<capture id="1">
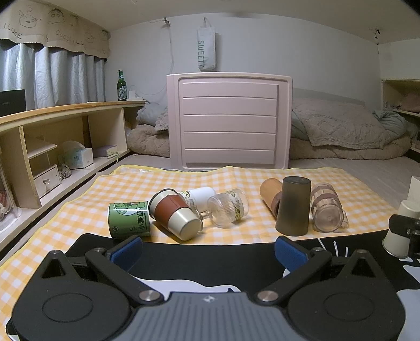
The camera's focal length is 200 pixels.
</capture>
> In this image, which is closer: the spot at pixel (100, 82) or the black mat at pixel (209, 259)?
The black mat at pixel (209, 259).
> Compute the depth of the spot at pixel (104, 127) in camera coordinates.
Approx. 104.7 cm.
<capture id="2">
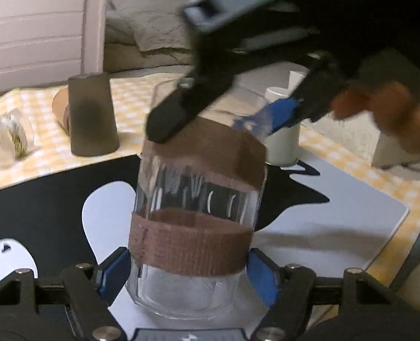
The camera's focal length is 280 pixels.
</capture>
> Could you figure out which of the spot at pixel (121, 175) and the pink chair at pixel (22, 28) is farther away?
The pink chair at pixel (22, 28).
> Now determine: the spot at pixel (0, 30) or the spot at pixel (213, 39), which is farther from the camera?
The spot at pixel (0, 30).
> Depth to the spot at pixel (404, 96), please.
Approx. 10.5 cm.
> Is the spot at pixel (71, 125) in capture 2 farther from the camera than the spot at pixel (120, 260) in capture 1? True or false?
True.
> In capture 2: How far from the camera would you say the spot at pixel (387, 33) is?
Approx. 9.7 cm.
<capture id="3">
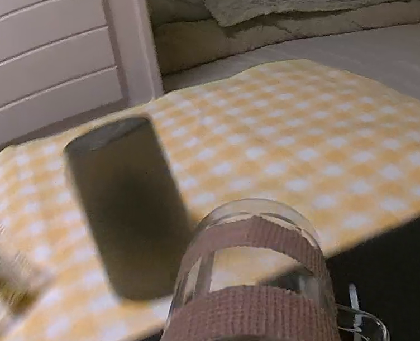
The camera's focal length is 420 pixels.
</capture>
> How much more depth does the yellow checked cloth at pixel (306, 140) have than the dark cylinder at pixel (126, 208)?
Approx. 19.0 cm.
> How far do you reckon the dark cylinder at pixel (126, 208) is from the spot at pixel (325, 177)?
Approx. 19.9 cm.
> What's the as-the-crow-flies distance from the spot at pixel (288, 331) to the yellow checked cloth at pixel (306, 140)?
Approx. 35.3 cm.
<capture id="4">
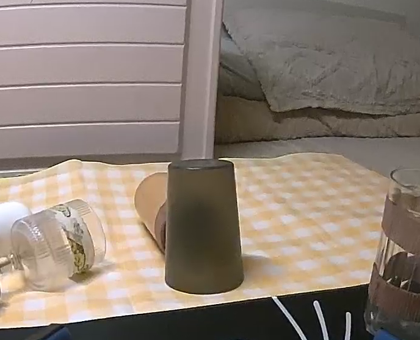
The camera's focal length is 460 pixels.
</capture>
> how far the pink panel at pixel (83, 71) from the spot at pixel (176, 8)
Approx. 20.2 cm.
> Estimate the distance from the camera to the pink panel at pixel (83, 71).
Approx. 79.2 cm.
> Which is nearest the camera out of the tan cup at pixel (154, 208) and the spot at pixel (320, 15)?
The tan cup at pixel (154, 208).
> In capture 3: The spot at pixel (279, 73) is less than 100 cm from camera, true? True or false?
True.
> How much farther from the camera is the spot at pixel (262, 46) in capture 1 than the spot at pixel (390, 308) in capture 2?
111.0 cm.
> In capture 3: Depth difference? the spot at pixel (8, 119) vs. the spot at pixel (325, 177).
Approx. 26.7 cm.
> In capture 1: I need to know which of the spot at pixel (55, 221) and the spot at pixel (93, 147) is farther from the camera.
The spot at pixel (93, 147).
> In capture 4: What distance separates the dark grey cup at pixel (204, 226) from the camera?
Approx. 40.0 cm.
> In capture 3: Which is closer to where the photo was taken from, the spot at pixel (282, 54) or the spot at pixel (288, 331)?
The spot at pixel (288, 331).
